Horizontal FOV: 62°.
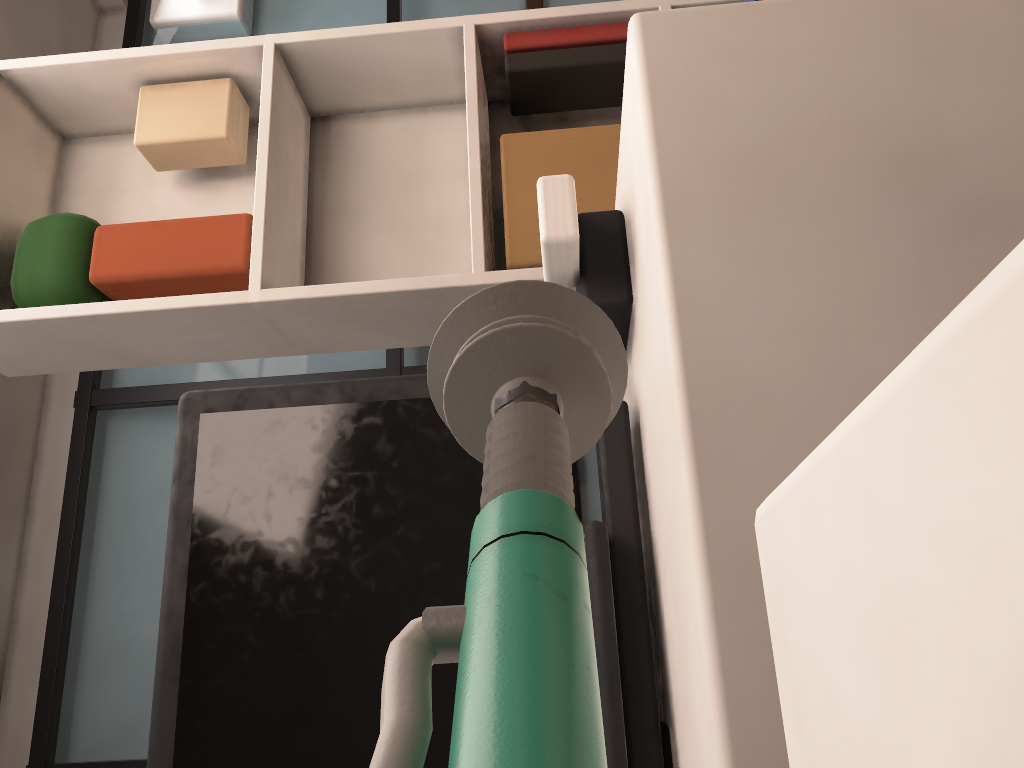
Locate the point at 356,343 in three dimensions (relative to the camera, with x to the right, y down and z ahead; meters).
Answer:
(-0.357, -0.093, 1.952)

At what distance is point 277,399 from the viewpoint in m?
1.294

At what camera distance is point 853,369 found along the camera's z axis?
2.675ft

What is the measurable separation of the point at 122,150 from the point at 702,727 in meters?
2.070

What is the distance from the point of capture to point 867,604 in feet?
1.041

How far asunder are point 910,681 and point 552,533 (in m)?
0.216

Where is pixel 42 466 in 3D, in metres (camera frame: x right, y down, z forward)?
(-1.855, 0.326, 3.362)

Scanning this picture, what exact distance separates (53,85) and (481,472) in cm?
158.0

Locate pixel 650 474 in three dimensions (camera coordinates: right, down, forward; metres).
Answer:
(0.179, 0.117, 1.099)

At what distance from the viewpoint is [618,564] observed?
3.721 ft

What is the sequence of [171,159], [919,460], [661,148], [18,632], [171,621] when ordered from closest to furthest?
[919,460] < [661,148] < [171,621] < [171,159] < [18,632]

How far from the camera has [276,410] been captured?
1272mm

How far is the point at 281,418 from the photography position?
1267 millimetres

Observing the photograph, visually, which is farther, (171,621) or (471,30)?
(471,30)

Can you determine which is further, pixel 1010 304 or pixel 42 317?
pixel 42 317

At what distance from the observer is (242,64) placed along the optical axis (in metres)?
2.002

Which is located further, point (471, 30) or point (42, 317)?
point (471, 30)

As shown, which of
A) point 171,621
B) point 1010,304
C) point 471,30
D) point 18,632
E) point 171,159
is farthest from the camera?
point 18,632

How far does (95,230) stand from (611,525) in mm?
1446

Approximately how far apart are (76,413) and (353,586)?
8.334 feet

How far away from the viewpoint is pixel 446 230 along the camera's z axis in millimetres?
2055

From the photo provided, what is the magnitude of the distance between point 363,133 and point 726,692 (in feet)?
5.868

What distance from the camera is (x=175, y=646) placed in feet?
3.879
